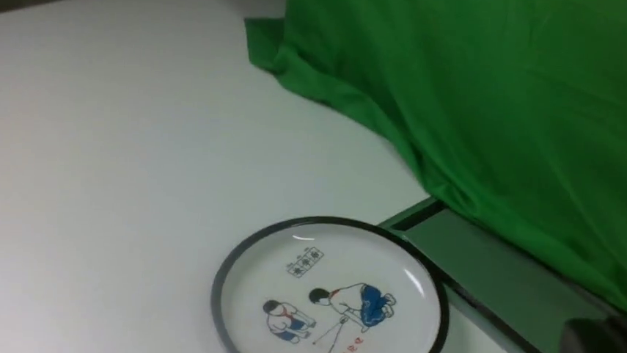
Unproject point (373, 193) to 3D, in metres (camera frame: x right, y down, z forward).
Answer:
(0.061, 0.017, 0.667)

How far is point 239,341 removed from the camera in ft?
1.672

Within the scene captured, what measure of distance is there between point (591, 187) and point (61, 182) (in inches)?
18.95

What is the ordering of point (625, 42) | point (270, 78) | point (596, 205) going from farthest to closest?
point (270, 78)
point (596, 205)
point (625, 42)

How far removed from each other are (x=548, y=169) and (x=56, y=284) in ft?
1.413

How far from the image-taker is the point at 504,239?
0.624m

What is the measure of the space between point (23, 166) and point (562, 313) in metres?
0.514

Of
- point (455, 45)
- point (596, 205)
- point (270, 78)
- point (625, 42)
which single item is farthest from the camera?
point (270, 78)

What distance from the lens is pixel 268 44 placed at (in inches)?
33.88

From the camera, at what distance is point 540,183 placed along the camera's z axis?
0.607m

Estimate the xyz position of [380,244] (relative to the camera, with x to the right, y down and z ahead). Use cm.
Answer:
(5.9, 6.1, 58.6)

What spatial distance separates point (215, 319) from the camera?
505mm

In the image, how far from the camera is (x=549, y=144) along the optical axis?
58.3 cm

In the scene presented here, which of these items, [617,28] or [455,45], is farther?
[455,45]

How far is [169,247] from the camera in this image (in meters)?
0.589

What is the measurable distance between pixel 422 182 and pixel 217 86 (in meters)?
0.271

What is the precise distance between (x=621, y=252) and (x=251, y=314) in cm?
31.9

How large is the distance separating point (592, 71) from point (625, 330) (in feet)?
1.568

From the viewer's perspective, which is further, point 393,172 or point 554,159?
point 393,172

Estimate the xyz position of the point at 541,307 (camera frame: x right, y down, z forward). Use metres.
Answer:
(0.199, 0.114, 0.567)

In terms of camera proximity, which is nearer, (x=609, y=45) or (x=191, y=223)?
(x=609, y=45)

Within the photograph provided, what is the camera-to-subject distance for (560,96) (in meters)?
0.560

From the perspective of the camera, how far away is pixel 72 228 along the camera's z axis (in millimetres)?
597
